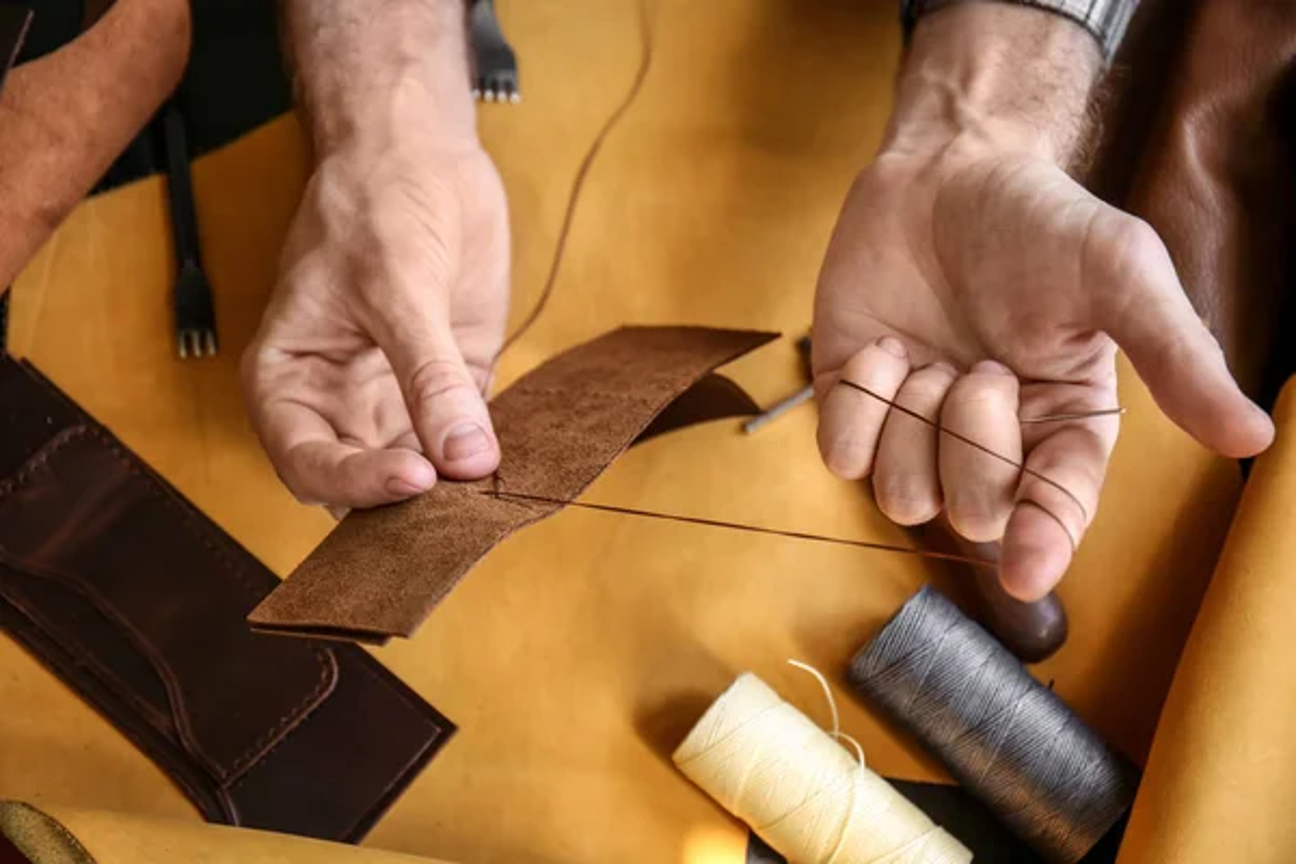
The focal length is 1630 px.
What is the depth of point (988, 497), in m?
0.515
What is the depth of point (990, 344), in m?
0.562
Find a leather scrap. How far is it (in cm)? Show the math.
Position in the image: (534, 461)
Endpoints: (258, 629), (750, 331)
Size in the image = sqrt((750 - 258)^2 + (629 - 331)^2) = 575 px
True size ≈ 17.5 cm
Depth = focal length * true size / size in the image = 1630 * 17.5 / 575 = 49.6 cm
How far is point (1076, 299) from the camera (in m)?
0.519
